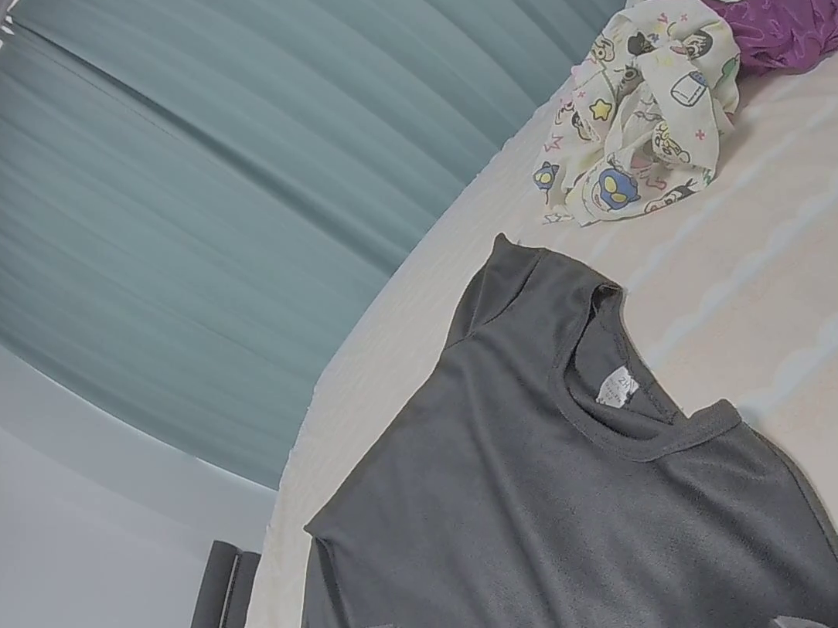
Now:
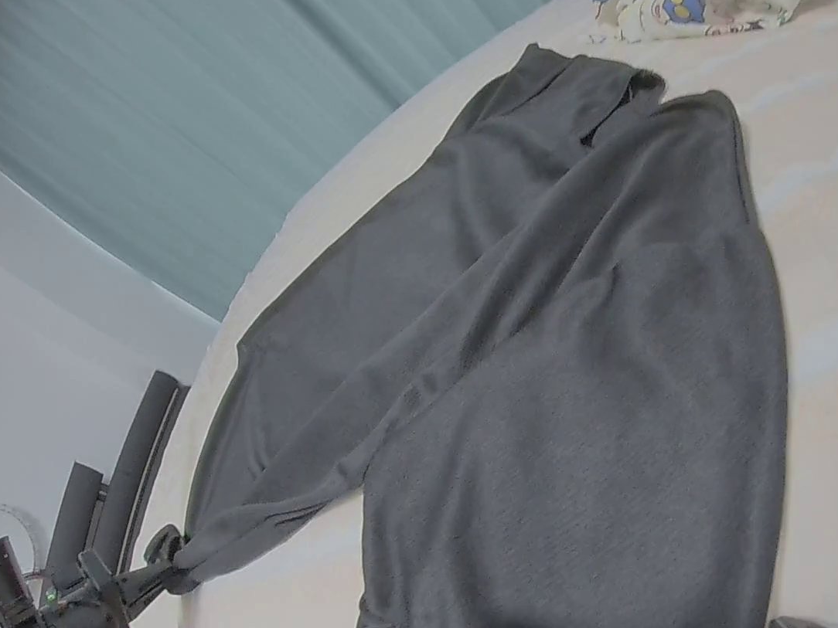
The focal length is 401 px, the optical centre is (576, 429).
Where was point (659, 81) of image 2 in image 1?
[616, 289]
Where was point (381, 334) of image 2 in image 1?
[442, 559]
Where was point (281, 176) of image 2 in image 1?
[300, 348]
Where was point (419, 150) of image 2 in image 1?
[426, 343]
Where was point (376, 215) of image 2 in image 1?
[405, 422]
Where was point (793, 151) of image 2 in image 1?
[735, 372]
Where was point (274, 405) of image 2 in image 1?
[357, 610]
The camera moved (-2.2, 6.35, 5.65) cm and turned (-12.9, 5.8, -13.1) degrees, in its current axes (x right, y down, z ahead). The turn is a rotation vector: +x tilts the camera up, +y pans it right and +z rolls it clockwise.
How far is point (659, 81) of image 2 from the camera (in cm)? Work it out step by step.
Same point in image 1: (616, 289)
Lens distortion: too large to triangulate
Estimated depth ≈ 20.8 cm
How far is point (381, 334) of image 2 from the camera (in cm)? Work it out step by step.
Same point in image 1: (442, 559)
Lens distortion: too large to triangulate
Estimated depth ≈ 23.0 cm
